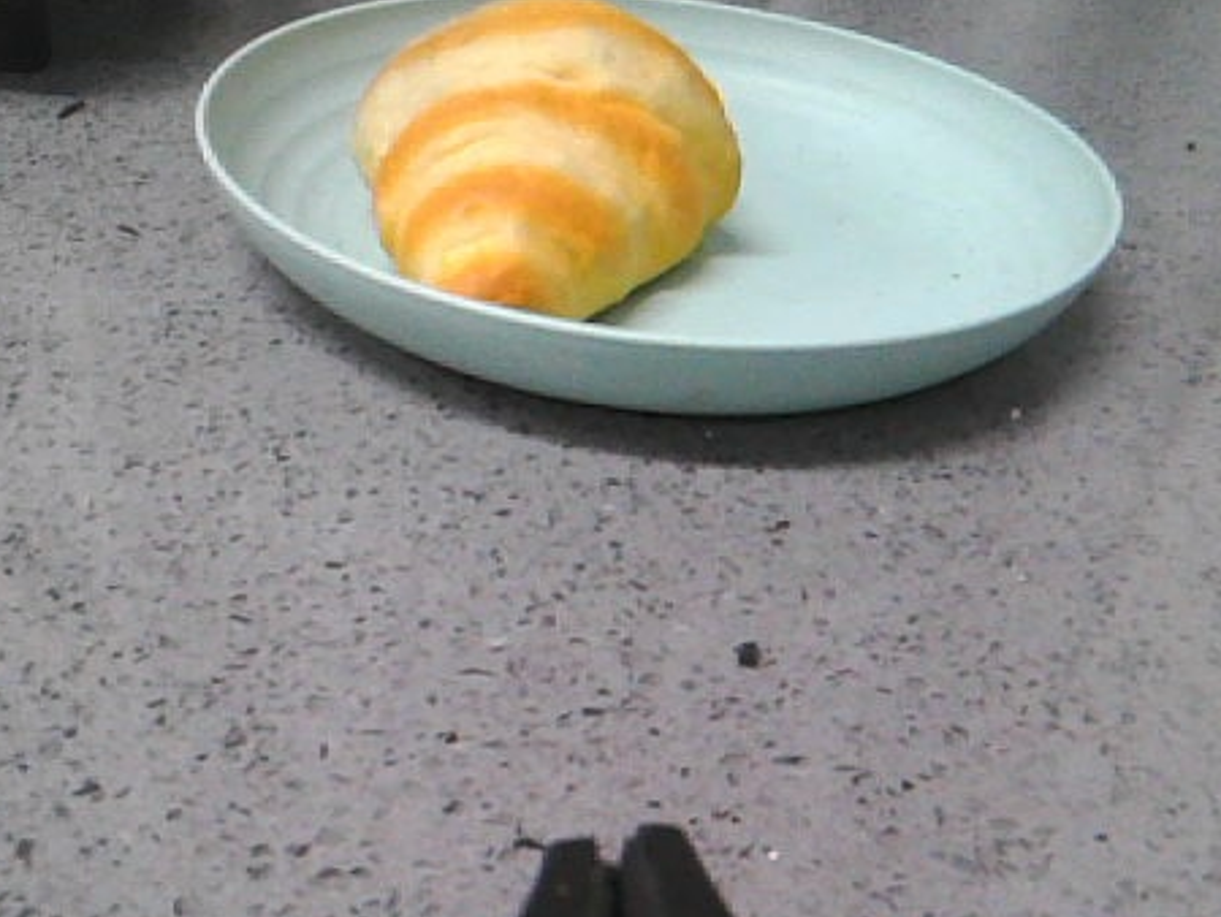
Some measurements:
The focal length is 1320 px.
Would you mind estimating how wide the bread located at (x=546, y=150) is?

It's about 7.5 cm across.

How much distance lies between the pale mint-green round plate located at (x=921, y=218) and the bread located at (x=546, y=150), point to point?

It's about 11.6 cm.

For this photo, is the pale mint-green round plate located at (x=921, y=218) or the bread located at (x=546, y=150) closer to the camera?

The bread is the nearer one.

